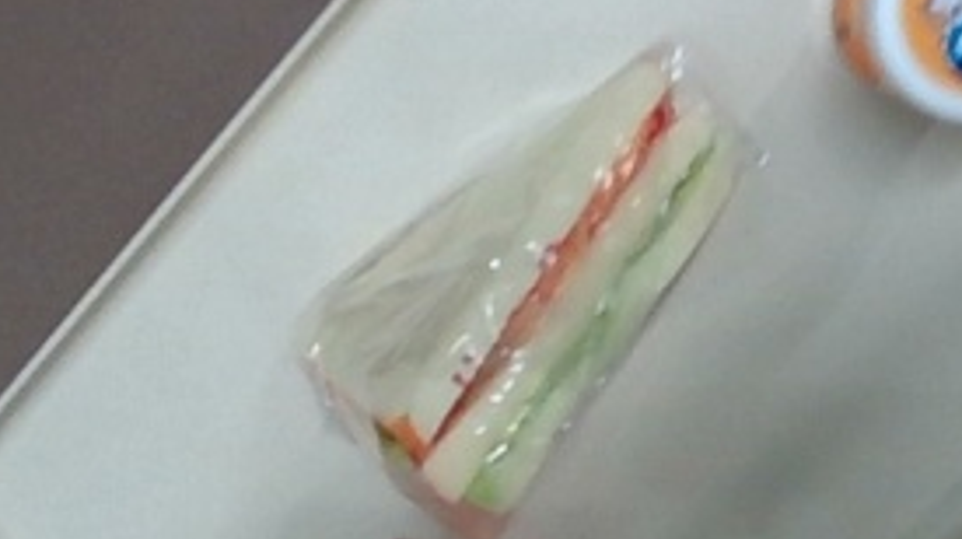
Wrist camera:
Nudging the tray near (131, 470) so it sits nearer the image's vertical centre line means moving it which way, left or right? right
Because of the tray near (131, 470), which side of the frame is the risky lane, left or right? left
